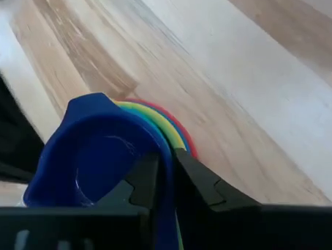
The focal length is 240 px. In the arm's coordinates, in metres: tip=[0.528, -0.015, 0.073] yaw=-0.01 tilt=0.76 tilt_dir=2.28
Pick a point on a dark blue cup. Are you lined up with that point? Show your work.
Dark blue cup: pixel (90, 158)
Where the gripper would land if lowered vertically: (208, 161)
Gap right in the picture: about -0.033 m
Gap up in the picture: about 0.001 m
Picture right, in the arm's axes = (cos(yaw), sin(yaw)) = (cos(-0.01), sin(-0.01)) = (1.000, -0.010)
Picture up, in the arm's axes = (-sin(yaw), cos(yaw)) = (0.010, 1.000)
Move = gap right * picture right + gap up * picture up = -0.033 * (1.000, -0.010) + 0.001 * (0.010, 1.000) = (-0.033, 0.001) m
Target = tip + move = (0.528, -0.015) + (-0.033, 0.001) = (0.495, -0.014) m
Distance to move = sqrt((-0.033)^2 + 0.001^2) = 0.033 m
Lined up (within 0.02 m)? 0.033 >= 0.02, so no
